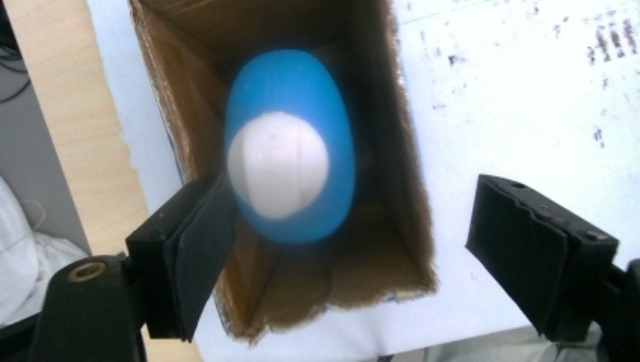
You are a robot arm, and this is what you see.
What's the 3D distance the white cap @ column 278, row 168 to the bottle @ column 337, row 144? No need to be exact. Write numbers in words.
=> Four centimetres.
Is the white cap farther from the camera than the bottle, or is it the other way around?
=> The bottle.
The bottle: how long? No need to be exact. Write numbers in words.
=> Eight centimetres.
